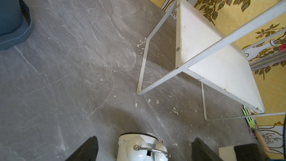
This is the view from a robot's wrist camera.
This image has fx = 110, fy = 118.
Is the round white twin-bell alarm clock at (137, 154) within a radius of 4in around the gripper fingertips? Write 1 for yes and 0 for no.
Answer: 1
